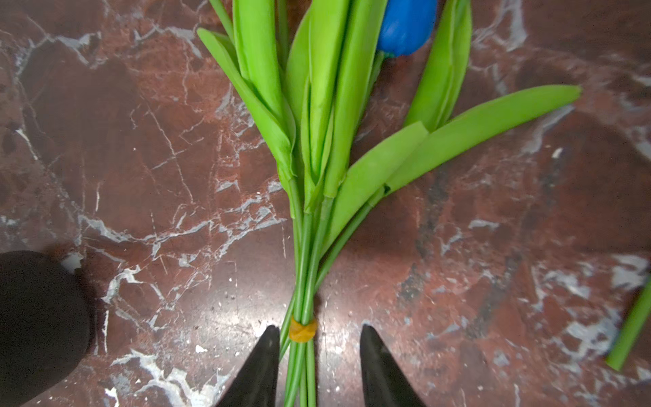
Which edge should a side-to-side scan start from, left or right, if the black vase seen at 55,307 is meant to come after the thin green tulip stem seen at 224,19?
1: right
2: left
1: right
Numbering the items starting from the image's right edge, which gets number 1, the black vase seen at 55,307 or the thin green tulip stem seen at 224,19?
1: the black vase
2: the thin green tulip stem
2: the thin green tulip stem
